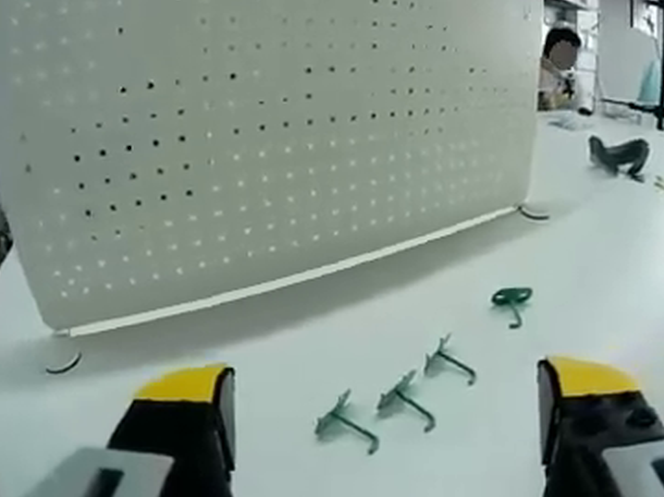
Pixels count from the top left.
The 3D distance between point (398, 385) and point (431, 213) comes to 290 millimetres.
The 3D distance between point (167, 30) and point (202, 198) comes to 160 millimetres.
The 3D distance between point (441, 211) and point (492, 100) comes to 176 millimetres.
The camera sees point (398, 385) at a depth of 280 millimetres.
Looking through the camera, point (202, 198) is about 361 millimetres away.
